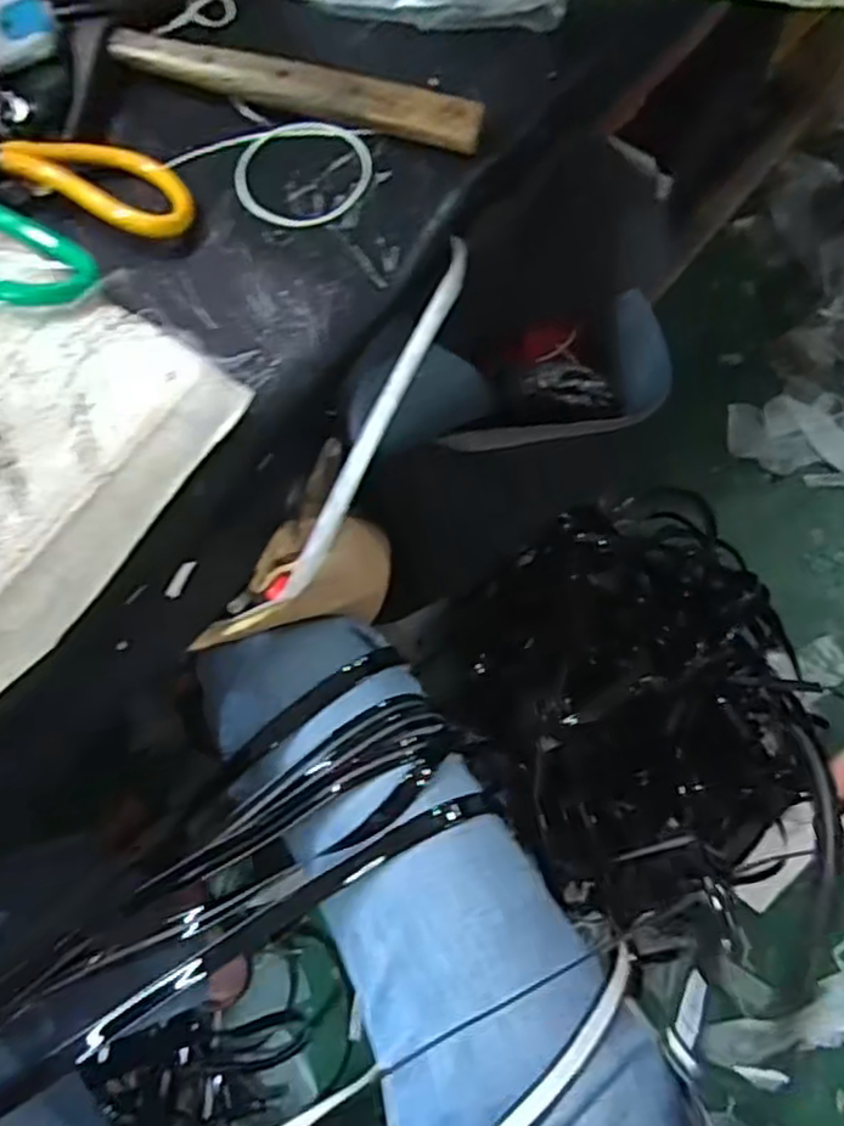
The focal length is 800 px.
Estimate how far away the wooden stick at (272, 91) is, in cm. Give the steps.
Edge pixels: (109, 40), (482, 130)
Physical span ≈ 21.0 cm
Span in the image = √((482 - 109)² + (130 - 40)²) = 384 px
Distance = focal length · physical span / span in the image = 800 · 21.0 / 384 = 43.8 cm
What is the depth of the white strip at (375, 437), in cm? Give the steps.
Edge pixels: (465, 248), (291, 597)
Physical span ≈ 19.7 cm
Span in the image = √((465 - 291)² + (597 - 248)²) = 390 px
Distance = focal length · physical span / span in the image = 800 · 19.7 / 390 = 40.4 cm
